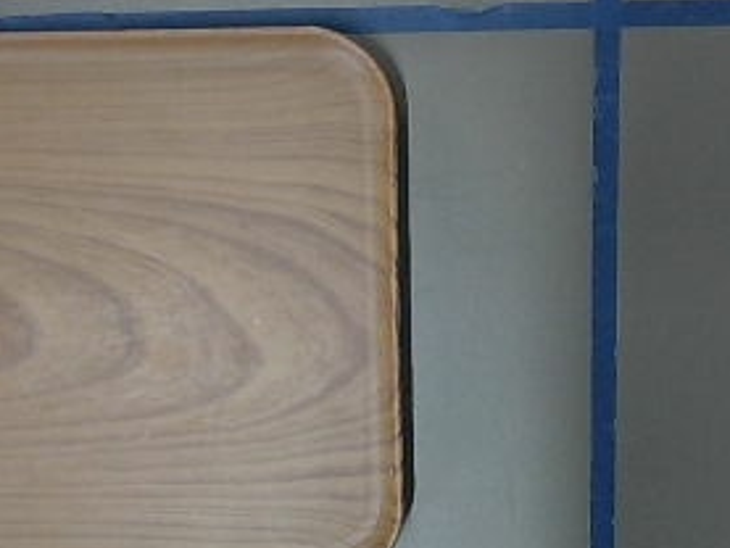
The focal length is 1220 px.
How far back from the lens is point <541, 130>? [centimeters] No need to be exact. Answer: 48 centimeters.
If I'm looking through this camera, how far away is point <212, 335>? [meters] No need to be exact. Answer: 0.50 meters.
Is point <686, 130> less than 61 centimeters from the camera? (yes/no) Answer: Yes.
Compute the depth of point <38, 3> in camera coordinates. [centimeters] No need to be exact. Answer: 49 centimeters.
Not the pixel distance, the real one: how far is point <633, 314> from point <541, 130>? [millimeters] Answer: 82 millimeters.
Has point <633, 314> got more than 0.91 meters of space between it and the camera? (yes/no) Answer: No.
